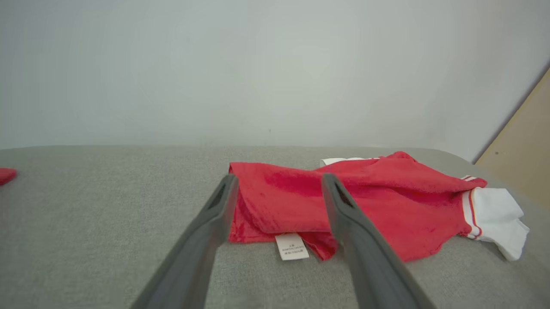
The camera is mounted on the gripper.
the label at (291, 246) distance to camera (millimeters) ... 200
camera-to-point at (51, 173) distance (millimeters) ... 241
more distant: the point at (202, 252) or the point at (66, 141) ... point at (66, 141)
